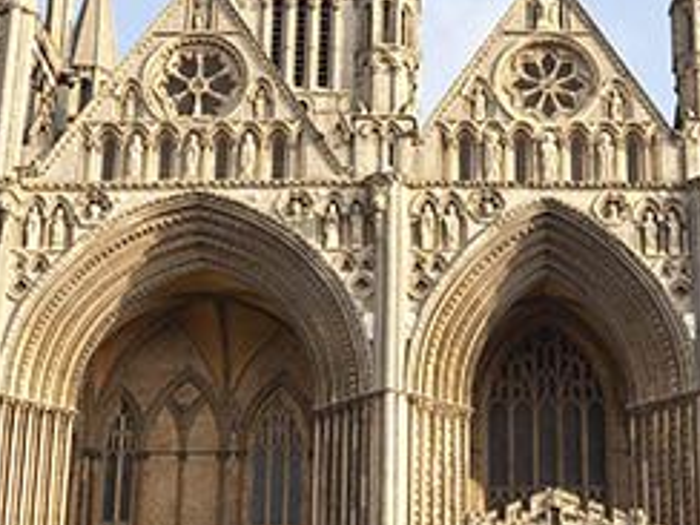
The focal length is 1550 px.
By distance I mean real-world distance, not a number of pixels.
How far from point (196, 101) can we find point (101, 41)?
11.0m

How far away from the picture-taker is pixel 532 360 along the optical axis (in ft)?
119

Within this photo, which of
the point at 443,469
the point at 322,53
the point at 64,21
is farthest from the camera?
the point at 322,53

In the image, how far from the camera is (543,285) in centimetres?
3430

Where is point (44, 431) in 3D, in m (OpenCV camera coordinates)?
(-6.29, 3.56, 33.58)

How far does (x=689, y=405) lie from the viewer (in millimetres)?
31329

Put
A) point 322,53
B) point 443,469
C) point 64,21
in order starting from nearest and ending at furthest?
point 443,469
point 64,21
point 322,53

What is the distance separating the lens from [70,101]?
42.2 meters

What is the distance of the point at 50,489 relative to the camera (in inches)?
1310

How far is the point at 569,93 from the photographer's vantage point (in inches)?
1381

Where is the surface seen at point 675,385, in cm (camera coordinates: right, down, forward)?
(675, 255, 3173)

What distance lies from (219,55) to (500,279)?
27.8 feet

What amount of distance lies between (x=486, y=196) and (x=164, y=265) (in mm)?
7187

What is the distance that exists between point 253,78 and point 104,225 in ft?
15.6

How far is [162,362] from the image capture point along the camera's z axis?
124 feet

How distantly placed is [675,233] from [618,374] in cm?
398

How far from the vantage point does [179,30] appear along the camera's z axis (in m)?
37.0

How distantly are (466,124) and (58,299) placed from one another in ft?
31.1

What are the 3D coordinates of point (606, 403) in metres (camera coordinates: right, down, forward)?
(5.92, 3.25, 35.52)

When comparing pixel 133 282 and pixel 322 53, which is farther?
pixel 322 53

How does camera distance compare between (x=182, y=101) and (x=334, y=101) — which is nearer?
(x=182, y=101)

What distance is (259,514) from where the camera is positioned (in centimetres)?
3640
